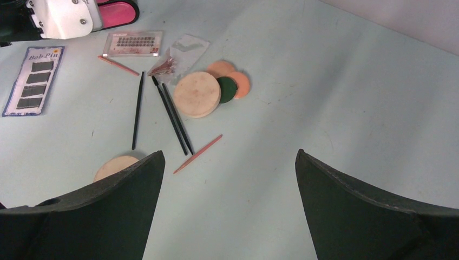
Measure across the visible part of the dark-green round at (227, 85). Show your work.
Real size ≈ 4.7 cm
Endpoints: (226, 77), (229, 101)
Size in pixels = sqrt((229 - 226)^2 + (101 - 77)^2) = 24 px
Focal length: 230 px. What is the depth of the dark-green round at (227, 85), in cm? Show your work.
Depth = focal length * real size / size in pixels = 230 * 4.7 / 24 = 45.0 cm
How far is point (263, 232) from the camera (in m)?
0.353
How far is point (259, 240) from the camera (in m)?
0.349
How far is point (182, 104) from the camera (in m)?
0.427
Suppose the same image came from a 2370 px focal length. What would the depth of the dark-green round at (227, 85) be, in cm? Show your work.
Depth = focal length * real size / size in pixels = 2370 * 4.7 / 24 = 464.1 cm
